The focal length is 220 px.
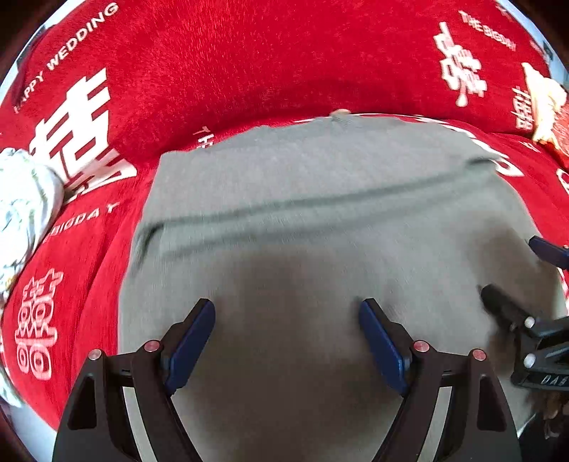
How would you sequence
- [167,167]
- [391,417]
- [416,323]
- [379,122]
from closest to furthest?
[391,417], [416,323], [167,167], [379,122]

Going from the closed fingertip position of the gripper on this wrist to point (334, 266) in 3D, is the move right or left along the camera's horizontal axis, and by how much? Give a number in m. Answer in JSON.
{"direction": "right", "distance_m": 0.032}

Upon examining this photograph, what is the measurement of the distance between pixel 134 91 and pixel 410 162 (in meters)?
0.457

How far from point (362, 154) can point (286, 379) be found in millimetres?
232

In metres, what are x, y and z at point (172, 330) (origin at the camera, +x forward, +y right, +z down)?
(0.082, -0.051, 0.039)

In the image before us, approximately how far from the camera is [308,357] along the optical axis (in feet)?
0.362

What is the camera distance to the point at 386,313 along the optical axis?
0.116 meters

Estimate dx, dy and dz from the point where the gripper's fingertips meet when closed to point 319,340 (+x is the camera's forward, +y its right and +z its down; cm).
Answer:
(-1.5, 1.9, 2.1)

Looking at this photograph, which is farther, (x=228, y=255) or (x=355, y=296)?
(x=228, y=255)

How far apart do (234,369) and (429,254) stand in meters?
0.151

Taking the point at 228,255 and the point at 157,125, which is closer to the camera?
the point at 228,255

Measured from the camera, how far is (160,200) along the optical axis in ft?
0.669

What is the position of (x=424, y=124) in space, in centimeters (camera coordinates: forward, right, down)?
(27.2, 22.9, -19.6)

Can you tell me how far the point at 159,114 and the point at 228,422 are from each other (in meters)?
0.418

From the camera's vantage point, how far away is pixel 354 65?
260 mm

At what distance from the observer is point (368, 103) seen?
32.8cm

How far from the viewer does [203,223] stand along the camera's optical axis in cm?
18.4

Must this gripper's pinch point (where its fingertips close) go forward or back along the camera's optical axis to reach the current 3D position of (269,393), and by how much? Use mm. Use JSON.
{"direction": "back", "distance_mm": 30}

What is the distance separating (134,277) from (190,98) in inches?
11.45

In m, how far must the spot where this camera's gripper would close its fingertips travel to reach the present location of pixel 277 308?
0.008

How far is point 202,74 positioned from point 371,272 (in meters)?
0.360

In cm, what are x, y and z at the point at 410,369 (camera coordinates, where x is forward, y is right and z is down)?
(6.2, 4.6, 4.7)

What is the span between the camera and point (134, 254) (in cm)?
16.7

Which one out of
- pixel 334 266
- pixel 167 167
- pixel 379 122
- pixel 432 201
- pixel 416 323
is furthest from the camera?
pixel 379 122

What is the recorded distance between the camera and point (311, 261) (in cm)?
14.7

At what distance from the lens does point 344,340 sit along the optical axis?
11.3 cm
